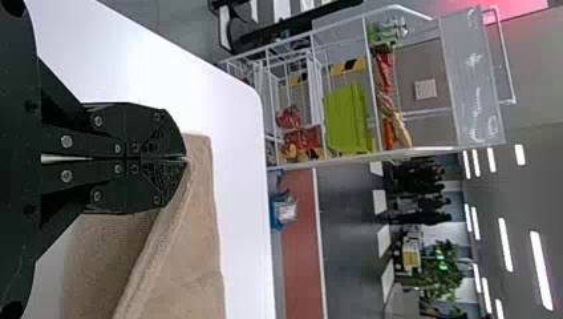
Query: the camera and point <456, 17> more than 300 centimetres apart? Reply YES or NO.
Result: NO
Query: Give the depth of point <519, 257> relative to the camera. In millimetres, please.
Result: 6049
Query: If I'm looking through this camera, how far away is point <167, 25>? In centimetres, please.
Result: 151.2
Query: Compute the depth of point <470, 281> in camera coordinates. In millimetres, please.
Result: 9851
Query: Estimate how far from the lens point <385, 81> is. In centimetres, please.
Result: 142.0
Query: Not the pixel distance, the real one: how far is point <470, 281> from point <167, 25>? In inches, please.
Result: 474.3
